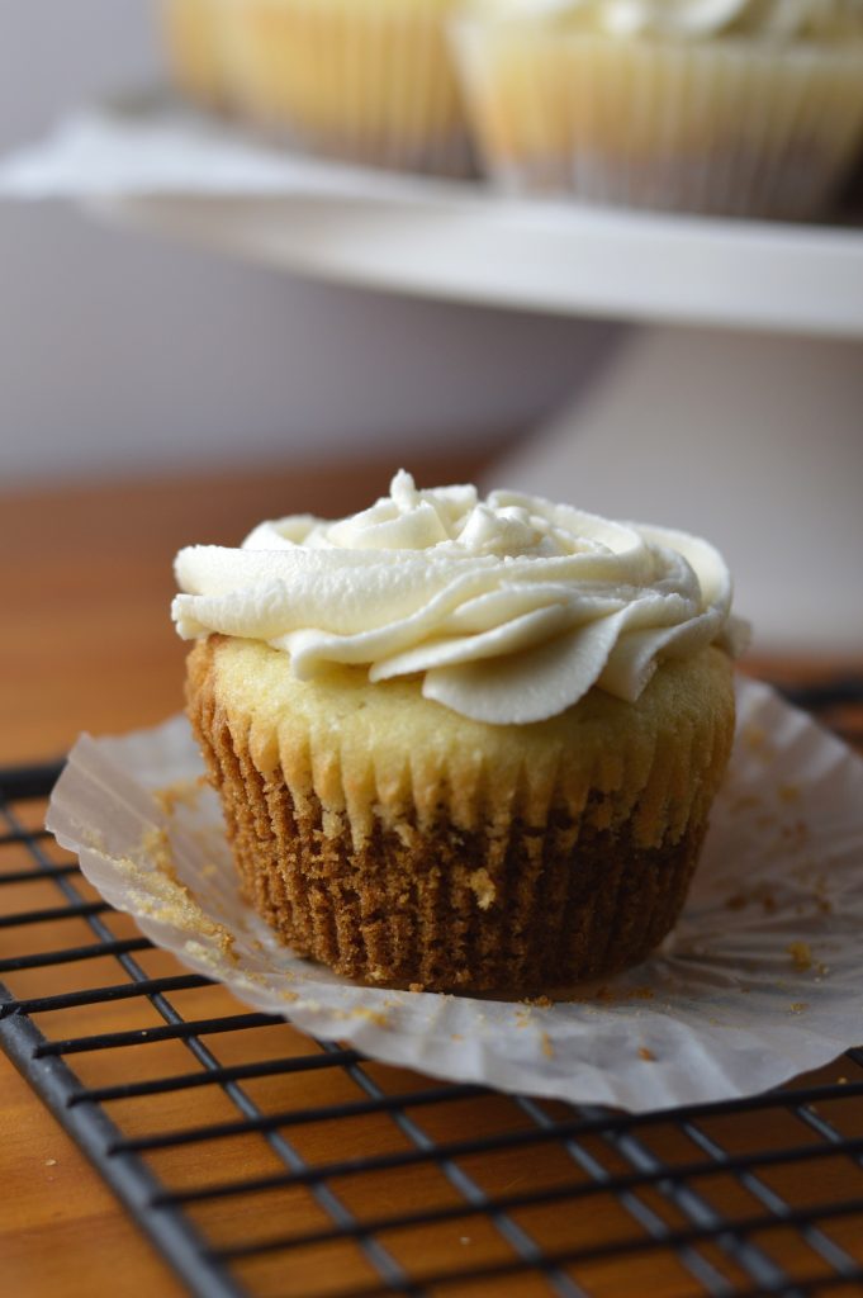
object width the cupcake @ (461, 730):
6.7 centimeters
the white frosting swirl @ (468, 596) span:
6.8 centimeters
Euclidean the cupcake @ (461, 730)–the white frosting swirl @ (468, 596):
1.6 centimeters
